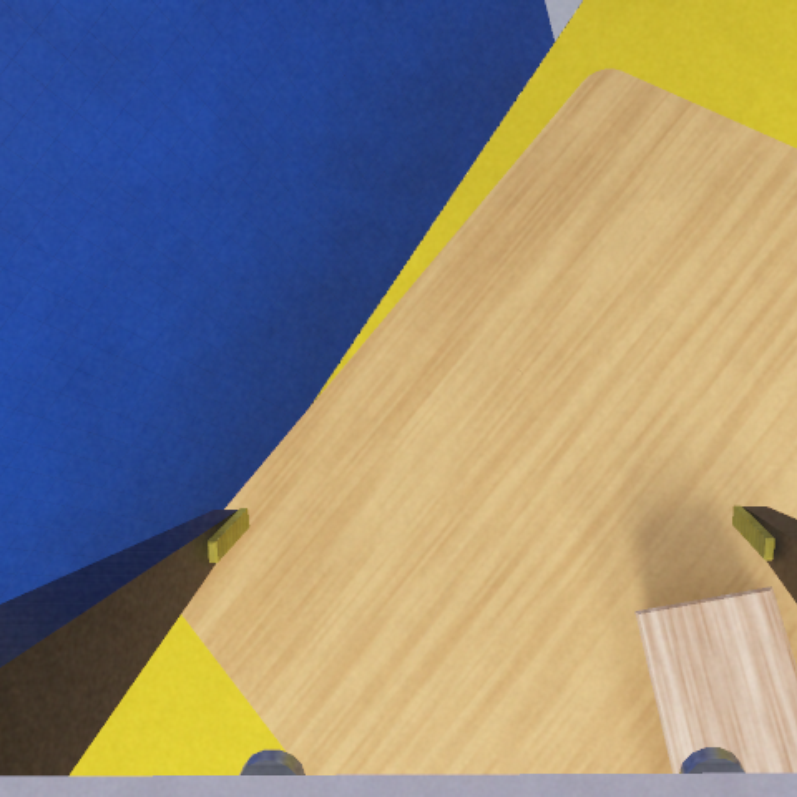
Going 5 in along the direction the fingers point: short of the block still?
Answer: no
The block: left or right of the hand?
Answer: right
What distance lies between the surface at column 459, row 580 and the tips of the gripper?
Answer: 6.9 in
